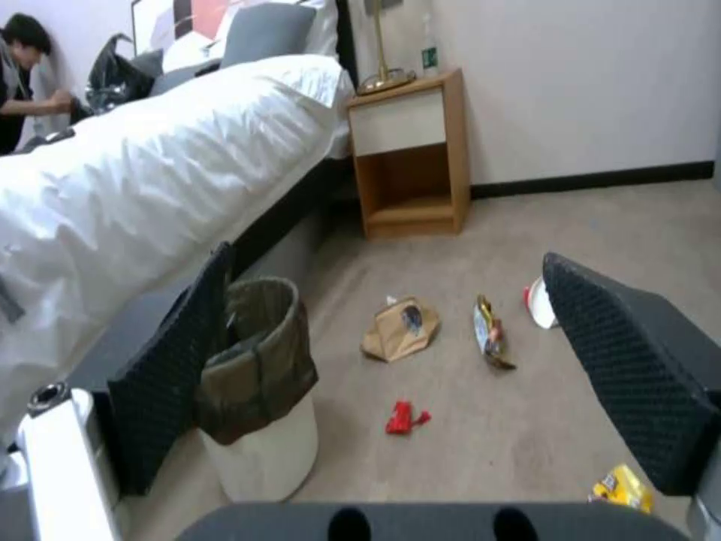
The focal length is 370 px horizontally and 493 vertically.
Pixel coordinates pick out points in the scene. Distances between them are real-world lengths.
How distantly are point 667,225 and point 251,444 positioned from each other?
1275 mm

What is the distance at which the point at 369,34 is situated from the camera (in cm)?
156.0

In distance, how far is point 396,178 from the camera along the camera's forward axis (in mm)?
1691

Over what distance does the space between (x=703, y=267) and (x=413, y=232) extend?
0.88m

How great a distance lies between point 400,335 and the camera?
3.079 ft

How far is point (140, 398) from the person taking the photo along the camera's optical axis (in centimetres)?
7.2

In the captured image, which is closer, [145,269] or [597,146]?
[145,269]

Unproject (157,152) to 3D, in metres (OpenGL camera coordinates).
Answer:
(-0.437, 0.193, -0.782)

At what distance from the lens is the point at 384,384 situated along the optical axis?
0.86m

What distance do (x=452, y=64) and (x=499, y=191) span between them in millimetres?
447

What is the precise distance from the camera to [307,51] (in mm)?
1445

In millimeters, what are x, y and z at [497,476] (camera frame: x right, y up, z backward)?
(230, -260, -626)

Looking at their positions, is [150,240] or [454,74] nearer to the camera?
[150,240]

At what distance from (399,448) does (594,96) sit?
4.058ft

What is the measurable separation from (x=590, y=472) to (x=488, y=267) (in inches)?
24.60

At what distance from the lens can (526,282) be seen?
105.8 centimetres

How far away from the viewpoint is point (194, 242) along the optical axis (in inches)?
32.97

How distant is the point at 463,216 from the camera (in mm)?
1474

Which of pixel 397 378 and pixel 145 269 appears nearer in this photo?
pixel 145 269

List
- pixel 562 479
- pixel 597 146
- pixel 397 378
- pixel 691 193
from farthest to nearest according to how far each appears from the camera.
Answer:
pixel 597 146, pixel 691 193, pixel 397 378, pixel 562 479

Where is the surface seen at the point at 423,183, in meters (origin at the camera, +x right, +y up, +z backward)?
(0.276, 0.298, -1.653)

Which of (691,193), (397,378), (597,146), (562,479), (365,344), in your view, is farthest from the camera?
(597,146)

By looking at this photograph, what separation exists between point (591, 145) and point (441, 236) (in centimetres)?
62.5
